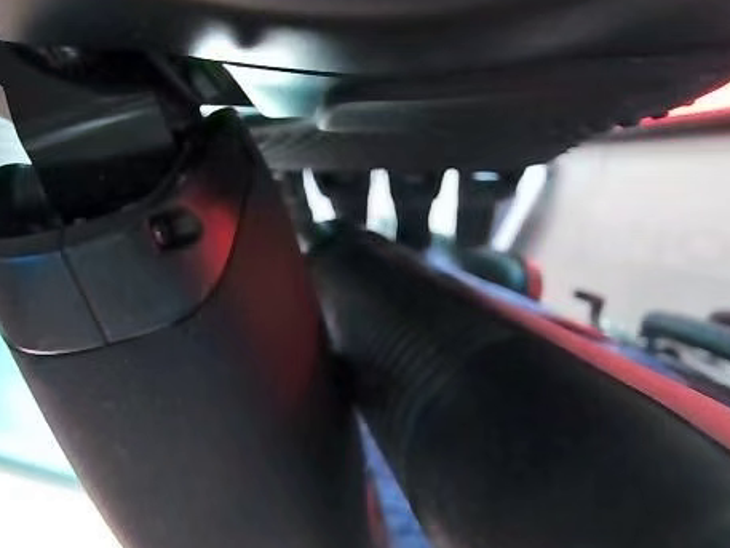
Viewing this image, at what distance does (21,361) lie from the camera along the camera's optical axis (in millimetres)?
56

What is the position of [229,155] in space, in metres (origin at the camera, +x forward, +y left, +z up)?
(0.062, 0.017, 0.015)

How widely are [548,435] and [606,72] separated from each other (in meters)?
0.045

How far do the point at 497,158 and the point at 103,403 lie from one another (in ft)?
0.235

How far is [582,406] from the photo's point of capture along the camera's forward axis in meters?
0.061

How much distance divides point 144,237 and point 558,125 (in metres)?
0.058

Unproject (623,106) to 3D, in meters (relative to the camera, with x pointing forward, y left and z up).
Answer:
(0.066, -0.034, 0.022)

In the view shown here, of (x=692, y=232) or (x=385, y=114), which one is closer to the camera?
(x=385, y=114)

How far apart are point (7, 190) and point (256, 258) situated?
31mm

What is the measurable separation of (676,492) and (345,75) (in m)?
0.060

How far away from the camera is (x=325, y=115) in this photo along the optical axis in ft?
0.232

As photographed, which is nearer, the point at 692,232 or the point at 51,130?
the point at 51,130

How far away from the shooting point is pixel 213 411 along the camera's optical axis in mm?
59

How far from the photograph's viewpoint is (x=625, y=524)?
0.163ft

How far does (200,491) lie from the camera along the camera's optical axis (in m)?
0.060

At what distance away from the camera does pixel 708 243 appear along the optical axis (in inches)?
33.63

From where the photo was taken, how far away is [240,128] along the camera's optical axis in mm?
67

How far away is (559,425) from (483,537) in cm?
1.7

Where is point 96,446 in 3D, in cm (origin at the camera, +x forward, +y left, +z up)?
(5.9, 3.4, -2.2)

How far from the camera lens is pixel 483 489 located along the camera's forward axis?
6.1 cm

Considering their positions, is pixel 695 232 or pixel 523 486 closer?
pixel 523 486
